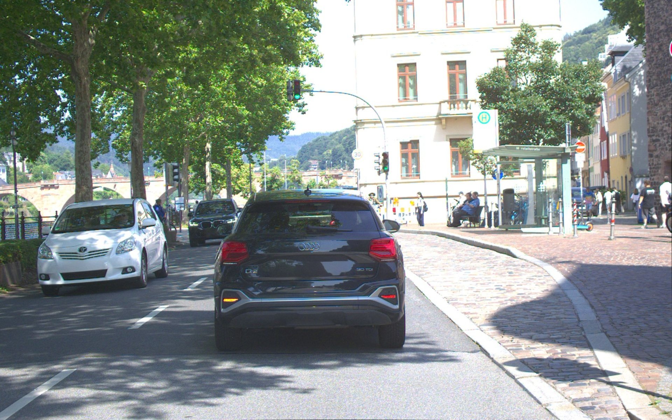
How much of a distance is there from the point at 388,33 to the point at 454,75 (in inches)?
167

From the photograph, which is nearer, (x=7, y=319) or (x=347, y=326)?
(x=347, y=326)

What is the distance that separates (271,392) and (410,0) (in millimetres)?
57602

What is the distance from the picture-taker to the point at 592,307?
14.1 meters

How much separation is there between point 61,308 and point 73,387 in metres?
8.39

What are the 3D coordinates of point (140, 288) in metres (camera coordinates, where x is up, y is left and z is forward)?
(-1.42, 3.33, 20.68)

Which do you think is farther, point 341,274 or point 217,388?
point 341,274

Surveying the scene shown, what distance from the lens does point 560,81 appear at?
39.1m

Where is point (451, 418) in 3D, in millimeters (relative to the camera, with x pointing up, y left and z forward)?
(-1402, -781, 7963)

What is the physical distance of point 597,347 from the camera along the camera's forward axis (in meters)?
10.7

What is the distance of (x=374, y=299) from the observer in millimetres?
10323

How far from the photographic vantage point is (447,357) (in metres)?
10.8

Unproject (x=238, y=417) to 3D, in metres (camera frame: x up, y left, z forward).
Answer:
(-1.40, 0.63, 7.98)

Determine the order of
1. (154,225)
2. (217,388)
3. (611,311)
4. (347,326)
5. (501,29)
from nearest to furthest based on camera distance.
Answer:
(217,388), (347,326), (611,311), (154,225), (501,29)

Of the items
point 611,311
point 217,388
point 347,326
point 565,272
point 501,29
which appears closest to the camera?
point 217,388

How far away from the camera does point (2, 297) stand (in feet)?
68.3

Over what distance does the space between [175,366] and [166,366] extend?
79 mm

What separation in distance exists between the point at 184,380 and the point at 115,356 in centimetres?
171

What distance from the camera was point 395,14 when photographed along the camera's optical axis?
6491 centimetres

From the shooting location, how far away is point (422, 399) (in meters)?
8.66

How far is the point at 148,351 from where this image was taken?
453 inches

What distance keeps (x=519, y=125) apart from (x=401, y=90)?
2610 centimetres

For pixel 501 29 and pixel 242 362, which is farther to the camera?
pixel 501 29
